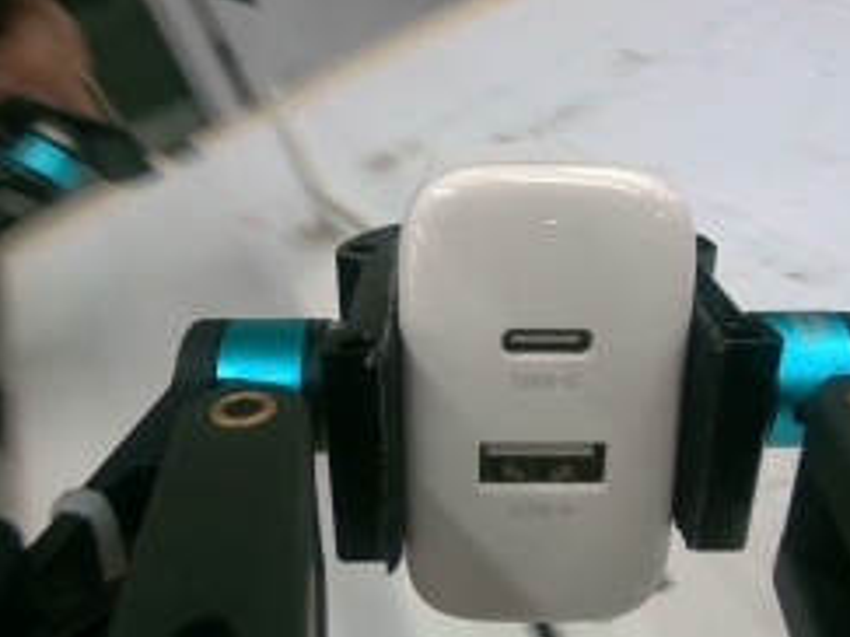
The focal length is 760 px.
**Question:** Give an estimate of the overall length of the charger. (Unit: centimeters)
**Answer:** 5.8 cm.

**Question:** How wide is the charger where the fingers would close on it (centimeters)?
**Answer:** 3.3 cm.

**Question:** Estimate depth: the charger. (Unit: centimeters)
**Answer:** 9.1 cm.

